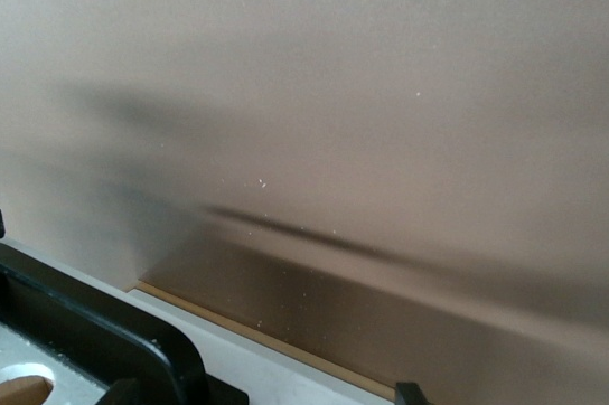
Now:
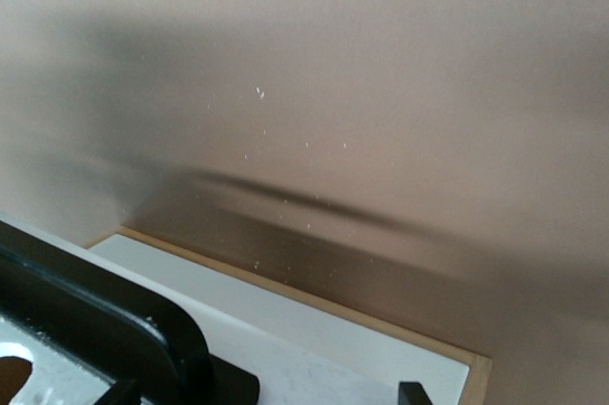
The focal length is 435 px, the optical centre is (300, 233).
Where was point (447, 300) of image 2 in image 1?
[425, 365]
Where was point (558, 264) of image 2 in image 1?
[516, 342]
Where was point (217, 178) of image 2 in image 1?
[225, 248]
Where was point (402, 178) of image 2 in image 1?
[383, 262]
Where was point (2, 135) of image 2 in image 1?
[33, 195]
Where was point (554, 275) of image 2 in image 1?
[514, 351]
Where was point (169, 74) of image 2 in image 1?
[184, 160]
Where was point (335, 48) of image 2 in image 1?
[324, 156]
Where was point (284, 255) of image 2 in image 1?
[284, 317]
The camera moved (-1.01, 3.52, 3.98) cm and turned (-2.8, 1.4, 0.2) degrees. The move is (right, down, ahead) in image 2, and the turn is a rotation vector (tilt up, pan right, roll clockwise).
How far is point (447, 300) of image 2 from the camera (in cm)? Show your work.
Match in image 1: (425, 365)
Lens distortion: small
Corrected for the turn = (425, 365) rotated by (2.8, -1.4, -0.2) degrees = (412, 341)
Disparity in y = 341 − 300 = 41 px
Pixels from centre = 341 − 233 = 108 px
Depth = (focal length × move down − pixels from centre × move ahead) ÷ disparity = (435 × 3.52 − 108 × 3.98) ÷ 41 = (1531.2 − 429.84) ÷ 41 = 1101.36 ÷ 41 = 26.9 cm
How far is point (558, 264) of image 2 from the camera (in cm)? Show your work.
Match in image 1: (516, 342)
Lens distortion: small
Corrected for the turn = (516, 342) rotated by (2.8, -1.4, -0.2) degrees = (501, 318)
Disparity in x = 501 − 558 = -57 px
Pixels from centre = 501 − 300 = 201 px
Depth = (focal length × move right − pixels from centre × move ahead) ÷ disparity = (435 × (-1.01) − 201 × 3.98) ÷ (-57) = (-439.35 − 799.98) ÷ (-57) = -1239.33 ÷ (-57) = 21.7 cm
